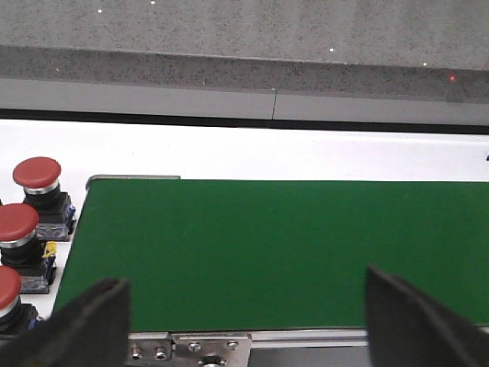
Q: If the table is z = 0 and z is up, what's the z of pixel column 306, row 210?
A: approx. 2.7 inches
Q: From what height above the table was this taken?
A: approx. 12.8 inches
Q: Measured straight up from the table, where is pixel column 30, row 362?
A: approx. 10.1 inches
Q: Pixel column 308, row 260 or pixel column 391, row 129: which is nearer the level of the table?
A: pixel column 391, row 129
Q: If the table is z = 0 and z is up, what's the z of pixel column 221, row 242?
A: approx. 2.6 inches
